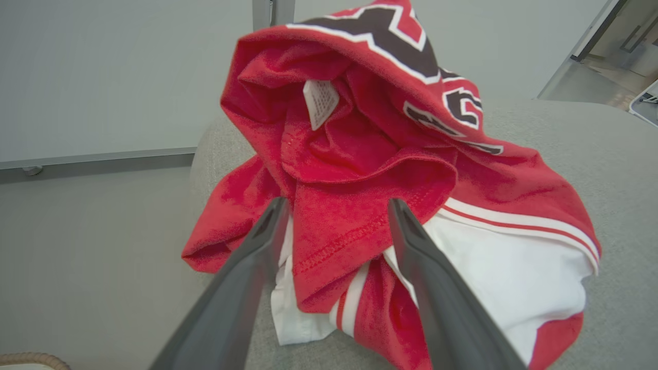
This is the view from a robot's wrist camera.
Estimate how far from the lens the spot at (221, 67) is. Report lengths in inches. ~22.1 inches.
Quick one: depth of the spot at (202, 78) in inches? ~22.3 inches.
camera to the spot at (339, 351) longer than camera to the spot at (156, 21)? Answer yes or no. No.
From where this photo was taken, how far away is the spot at (97, 300) in inches? ~17.8 inches.
Let me check the distance from the spot at (97, 300) to the spot at (156, 21). Report lengths in inches. ~21.3 inches.
I want the one farther from the camera, the spot at (132, 253) or the spot at (163, 176). The spot at (163, 176).
How far is the spot at (221, 67) to the spot at (132, 253) in inches? ~17.8 inches.
